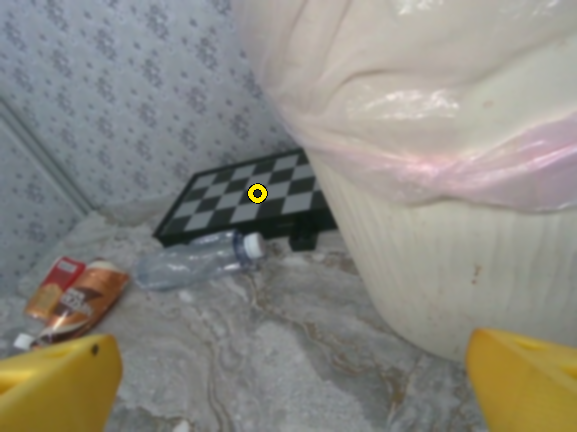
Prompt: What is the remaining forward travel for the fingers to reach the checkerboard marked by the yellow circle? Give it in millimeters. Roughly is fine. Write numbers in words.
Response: Four hundred twenty-eight millimetres

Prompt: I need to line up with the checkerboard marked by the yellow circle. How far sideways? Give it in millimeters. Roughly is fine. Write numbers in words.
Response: Forty-eight millimetres left

